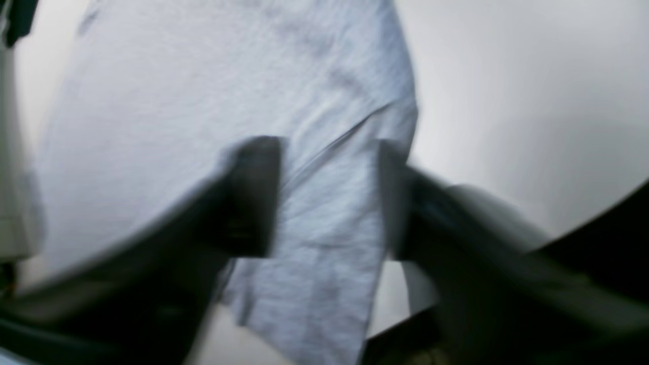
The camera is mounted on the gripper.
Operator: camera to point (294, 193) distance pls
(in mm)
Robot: 220
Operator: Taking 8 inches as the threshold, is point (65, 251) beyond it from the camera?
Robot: Yes
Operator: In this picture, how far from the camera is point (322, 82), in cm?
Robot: 21.1
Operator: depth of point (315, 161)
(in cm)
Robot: 21.2
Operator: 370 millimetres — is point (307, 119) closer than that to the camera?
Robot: Yes
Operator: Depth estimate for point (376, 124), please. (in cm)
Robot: 19.2
